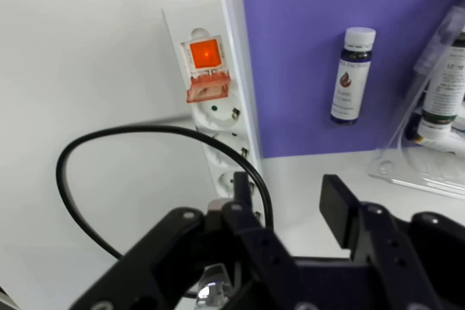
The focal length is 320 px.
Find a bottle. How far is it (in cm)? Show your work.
Location: (355, 56)
Opposite edges: (344, 124), (361, 27)
Size in pixels = sqrt((361 - 344)^2 + (124 - 27)^2) = 98 px
True size ≈ 8.0 cm
Depth = focal length * true size / size in pixels = 320 * 8.0 / 98 = 26.1 cm
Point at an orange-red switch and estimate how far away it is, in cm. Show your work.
Location: (205, 53)
Opposite edges: (192, 57), (219, 52)
Size in pixels = sqrt((219 - 192)^2 + (57 - 52)^2) = 27 px
True size ≈ 2.2 cm
Depth = focal length * true size / size in pixels = 320 * 2.2 / 27 = 26.1 cm
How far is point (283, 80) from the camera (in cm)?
29.0
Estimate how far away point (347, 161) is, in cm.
33.3
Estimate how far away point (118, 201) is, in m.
0.40
